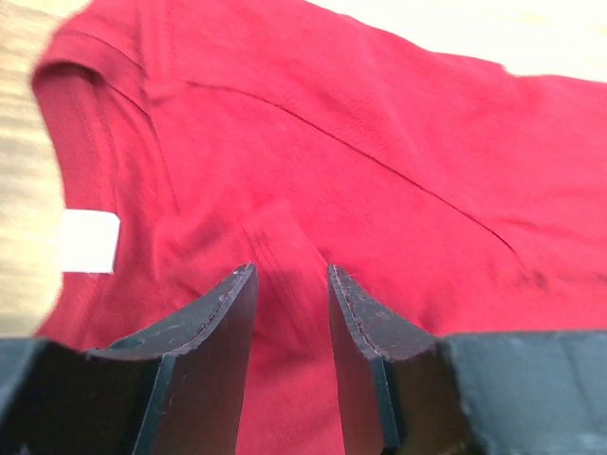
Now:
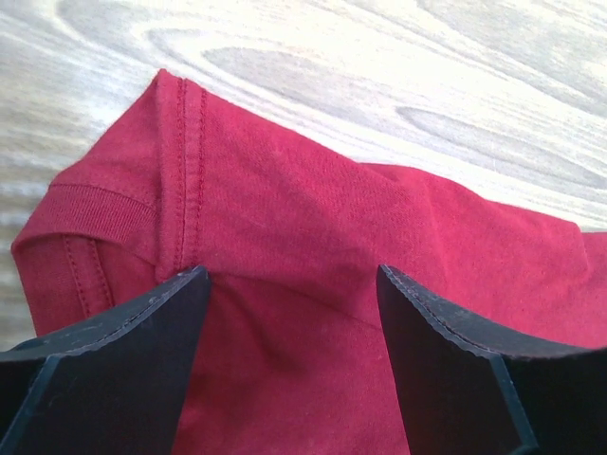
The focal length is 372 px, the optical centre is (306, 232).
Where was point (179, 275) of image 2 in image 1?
on the gripper
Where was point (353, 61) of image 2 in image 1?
out of view
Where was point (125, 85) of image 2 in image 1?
out of view
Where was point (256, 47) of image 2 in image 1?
out of view
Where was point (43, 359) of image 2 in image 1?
on the gripper
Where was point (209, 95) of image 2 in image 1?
out of view
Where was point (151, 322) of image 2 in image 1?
on the gripper
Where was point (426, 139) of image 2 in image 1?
out of view
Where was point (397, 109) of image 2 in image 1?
out of view
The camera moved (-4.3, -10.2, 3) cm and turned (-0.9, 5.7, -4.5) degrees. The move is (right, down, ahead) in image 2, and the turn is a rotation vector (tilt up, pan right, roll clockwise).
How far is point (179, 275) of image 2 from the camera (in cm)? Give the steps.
Same point in image 1: it moves with the camera, so can't triangulate
Depth ~ 13.1 cm
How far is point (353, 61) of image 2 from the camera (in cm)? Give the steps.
Same point in image 1: out of view, so can't triangulate
Depth ~ 18.0 cm
